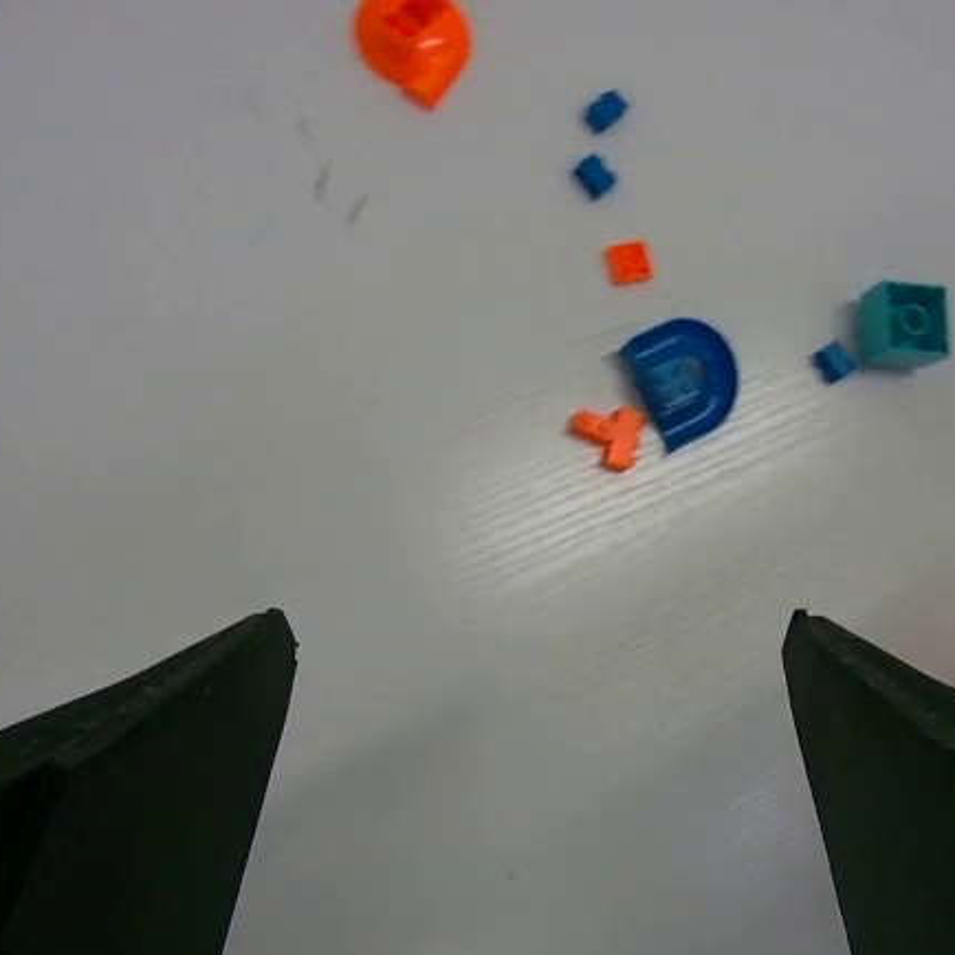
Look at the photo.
Q1. To slide the small blue lego near [612, 104] horizontally in the image until it touches the teal square brick near [901, 313], which way does the small blue lego near [612, 104] move, right or left?
A1. right

Q2. Would someone who claims the teal square brick near [901, 313] lies right of the image centre be mistaken?
A2. no

